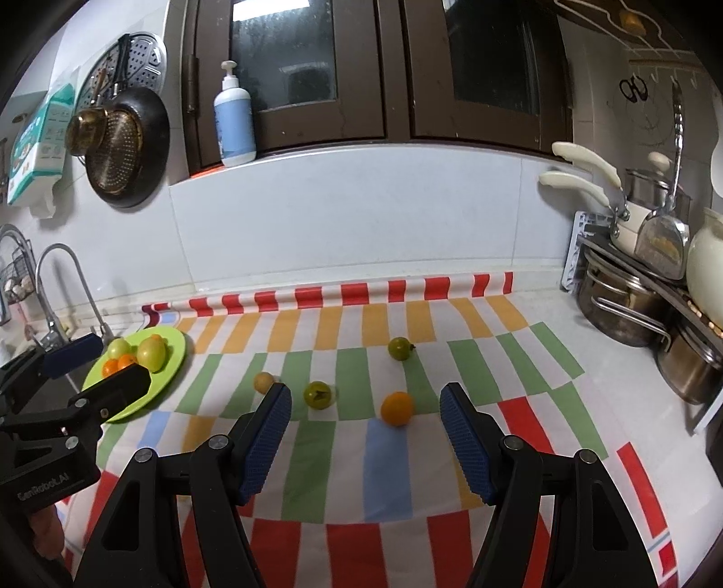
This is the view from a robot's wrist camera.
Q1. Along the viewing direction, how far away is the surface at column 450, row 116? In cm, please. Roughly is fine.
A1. Approximately 38 cm.

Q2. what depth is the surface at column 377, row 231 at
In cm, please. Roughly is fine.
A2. I'd estimate 42 cm.

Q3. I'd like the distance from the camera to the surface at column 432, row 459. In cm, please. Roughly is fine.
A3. Around 22 cm.

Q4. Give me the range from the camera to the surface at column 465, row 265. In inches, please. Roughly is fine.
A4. Its depth is about 18 in.

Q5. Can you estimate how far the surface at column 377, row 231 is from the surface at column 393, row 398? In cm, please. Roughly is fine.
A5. 27 cm or so.

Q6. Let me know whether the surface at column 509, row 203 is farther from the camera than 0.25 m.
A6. Yes

